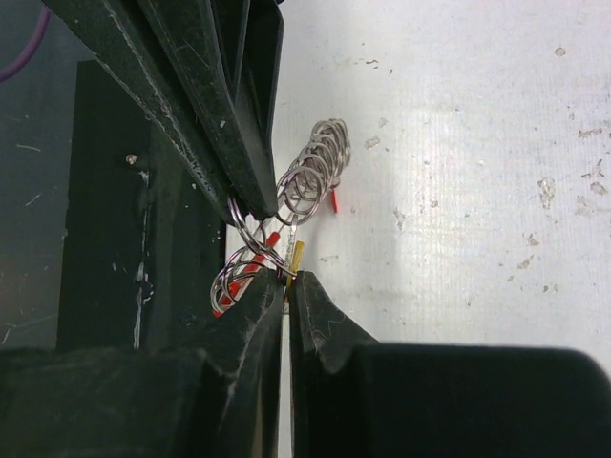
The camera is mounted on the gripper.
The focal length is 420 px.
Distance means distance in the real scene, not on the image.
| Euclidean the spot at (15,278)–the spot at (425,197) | 334 mm |
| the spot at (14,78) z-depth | 356 mm |
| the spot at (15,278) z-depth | 335 mm |
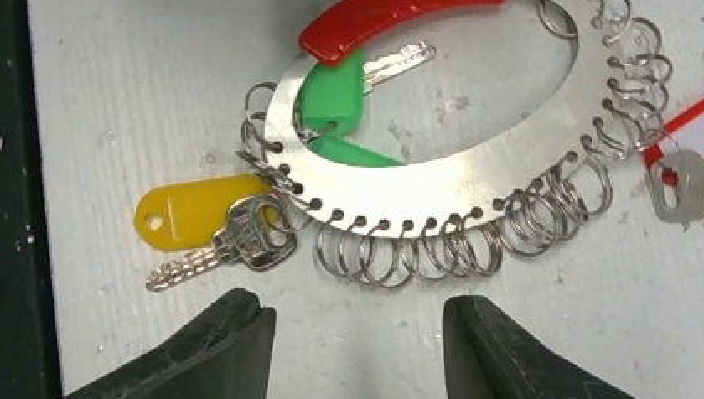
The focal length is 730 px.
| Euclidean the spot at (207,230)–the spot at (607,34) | 161 mm |
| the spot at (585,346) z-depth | 248 mm |
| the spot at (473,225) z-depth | 254 mm |
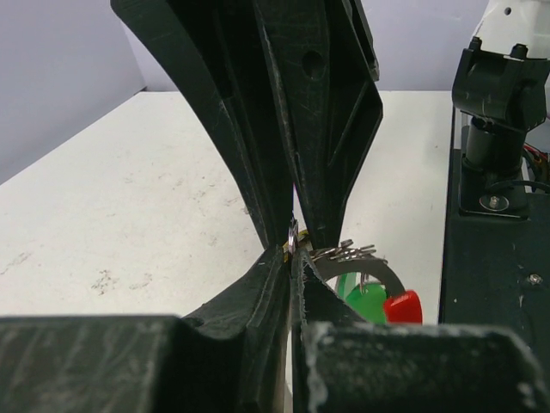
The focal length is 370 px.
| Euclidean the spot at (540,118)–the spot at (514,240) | 135 mm |
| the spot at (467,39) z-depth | 634 mm |
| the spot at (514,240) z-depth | 358 mm |
